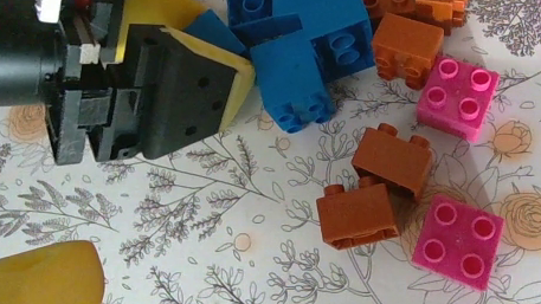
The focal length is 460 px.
how much left or right till im lined up with the pink brick at x=458, y=240
[a] left 6 cm
[b] right 6 cm
-> b
Along the approach direction, how far is the pink brick at x=458, y=240 past the fingertips?
[a] 4 cm
[b] 8 cm
-> b
